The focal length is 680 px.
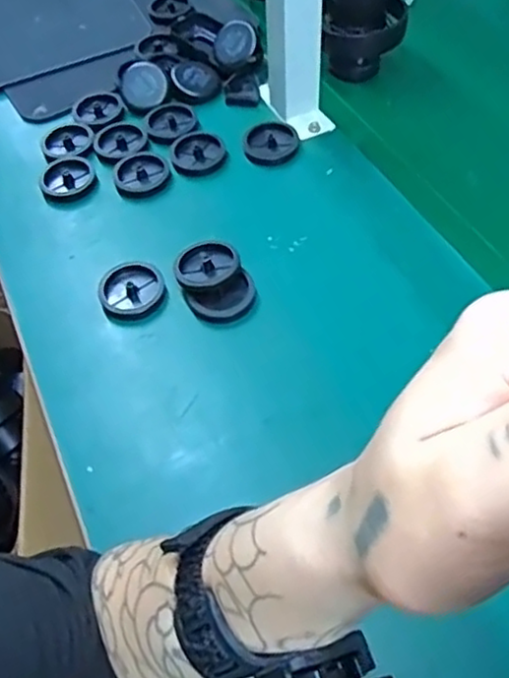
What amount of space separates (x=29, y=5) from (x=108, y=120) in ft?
0.983

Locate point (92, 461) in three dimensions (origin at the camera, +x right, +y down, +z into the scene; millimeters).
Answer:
(-114, 81, 477)

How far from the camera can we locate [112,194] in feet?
2.046

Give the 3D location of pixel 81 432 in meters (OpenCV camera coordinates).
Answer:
(-0.125, 0.063, 0.488)

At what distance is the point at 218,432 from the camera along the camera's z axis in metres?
0.489

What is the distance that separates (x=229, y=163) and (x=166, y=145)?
0.070 m

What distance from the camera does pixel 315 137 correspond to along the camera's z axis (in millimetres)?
644

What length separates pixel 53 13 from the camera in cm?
81.0

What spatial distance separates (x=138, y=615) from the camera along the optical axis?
297 millimetres

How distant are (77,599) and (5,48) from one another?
75.0cm

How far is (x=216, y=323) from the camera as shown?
536 millimetres

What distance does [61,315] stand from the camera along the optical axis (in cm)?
54.6

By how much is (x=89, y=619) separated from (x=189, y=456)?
0.170 m

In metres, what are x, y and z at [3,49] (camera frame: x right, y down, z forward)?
(-0.327, -0.379, 0.827)

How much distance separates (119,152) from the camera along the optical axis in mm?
645

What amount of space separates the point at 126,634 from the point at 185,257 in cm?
31.3

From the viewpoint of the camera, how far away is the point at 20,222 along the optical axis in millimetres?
608
